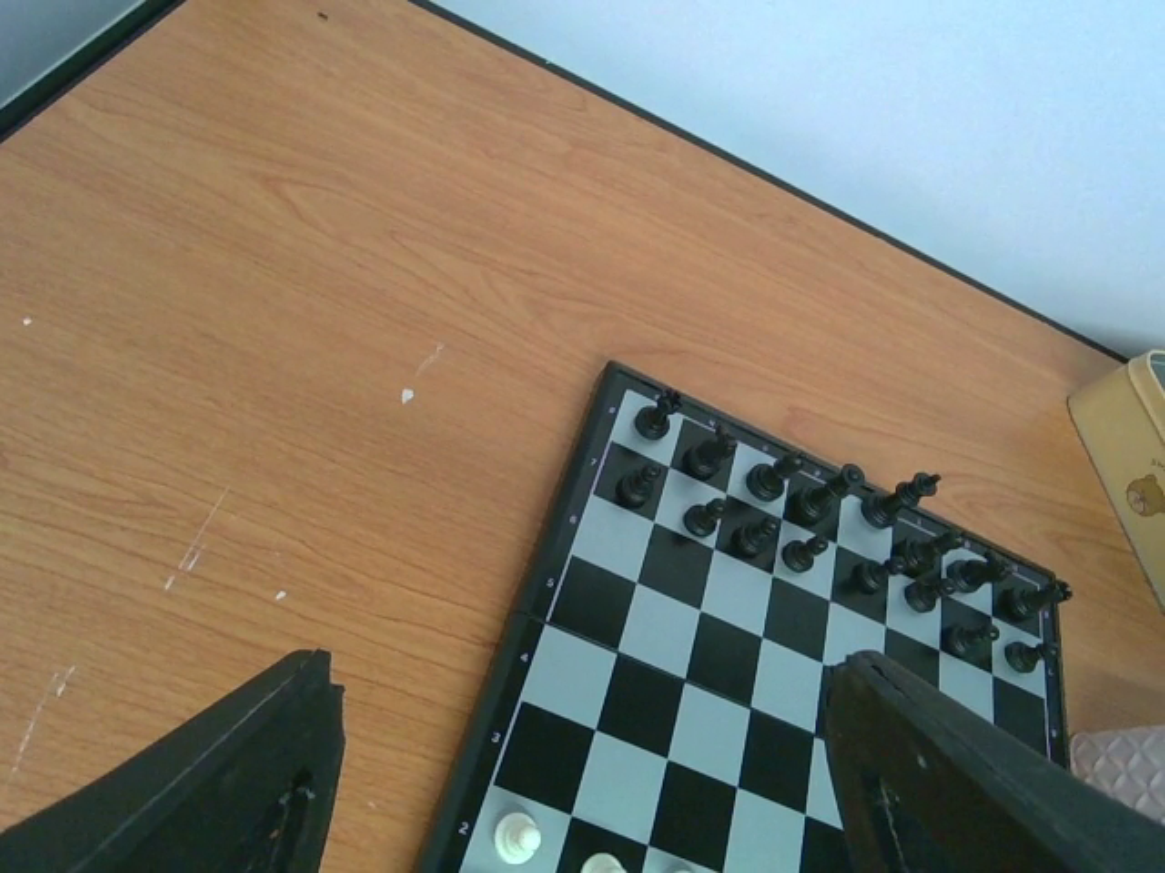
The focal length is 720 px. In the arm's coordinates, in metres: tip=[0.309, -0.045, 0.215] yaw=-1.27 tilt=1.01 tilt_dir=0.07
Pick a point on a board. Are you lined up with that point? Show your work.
Board: pixel (645, 722)
Spot straight below the gripper: (403, 801)
Error right in the picture ≈ 0.090 m
Error up in the picture ≈ 0.030 m
Picture right, in the arm's axes = (cos(yaw), sin(yaw)) = (cos(-1.27), sin(-1.27)) = (0.296, -0.955)
Picture up, in the arm's axes = (-sin(yaw), cos(yaw)) = (0.955, 0.296)
Move = error right × picture right + error up × picture up = 0.090 × (0.296, -0.955) + 0.030 × (0.955, 0.296) = (0.055, -0.077) m
Target = tip + move = (0.309, -0.045) + (0.055, -0.077) = (0.364, -0.122) m
Distance to move = √(0.055² + (-0.077)²) = 0.095 m
Lined up (within 0.02 m)? 0.095 ≥ 0.02, so no
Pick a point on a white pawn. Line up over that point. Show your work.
White pawn: pixel (516, 835)
Spot straight below the gripper: (403, 801)
Error right in the picture ≈ 0.038 m
Error up in the picture ≈ -0.011 m
Picture right, in the arm's axes = (cos(yaw), sin(yaw)) = (cos(-1.27), sin(-1.27)) = (0.296, -0.955)
Picture up, in the arm's axes = (-sin(yaw), cos(yaw)) = (0.955, 0.296)
Move = error right × picture right + error up × picture up = 0.038 × (0.296, -0.955) + (-0.011) × (0.955, 0.296) = (0.001, -0.040) m
Target = tip + move = (0.309, -0.045) + (0.001, -0.040) = (0.310, -0.085) m
Distance to move = √(0.001² + (-0.040)²) = 0.040 m
Lined up before moving (within 0.02 m)? 0.040 ≥ 0.02, so no
